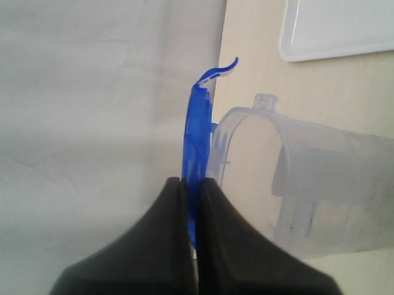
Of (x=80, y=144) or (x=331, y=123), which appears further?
(x=80, y=144)

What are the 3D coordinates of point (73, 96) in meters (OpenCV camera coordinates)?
(-0.207, -0.062, 0.514)

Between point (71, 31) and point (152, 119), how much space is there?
19.6 centimetres

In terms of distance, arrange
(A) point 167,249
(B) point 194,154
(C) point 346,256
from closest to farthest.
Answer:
(A) point 167,249
(B) point 194,154
(C) point 346,256

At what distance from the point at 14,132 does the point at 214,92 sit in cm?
35.5

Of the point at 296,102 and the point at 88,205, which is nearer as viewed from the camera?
the point at 296,102

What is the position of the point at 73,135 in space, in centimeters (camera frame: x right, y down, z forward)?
(-20.9, 0.3, 51.8)

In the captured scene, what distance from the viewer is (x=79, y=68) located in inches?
20.24

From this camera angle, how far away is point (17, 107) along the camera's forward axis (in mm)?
489

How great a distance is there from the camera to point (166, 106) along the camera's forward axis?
0.566m

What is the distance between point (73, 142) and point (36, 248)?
185 millimetres

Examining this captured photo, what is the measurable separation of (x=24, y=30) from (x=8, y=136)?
17.0cm

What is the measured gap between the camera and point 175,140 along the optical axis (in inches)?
22.67

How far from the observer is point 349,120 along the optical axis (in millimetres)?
296

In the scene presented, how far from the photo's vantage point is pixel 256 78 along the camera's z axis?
1.510ft

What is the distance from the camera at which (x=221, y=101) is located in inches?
22.30

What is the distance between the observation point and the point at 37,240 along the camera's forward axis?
0.509m
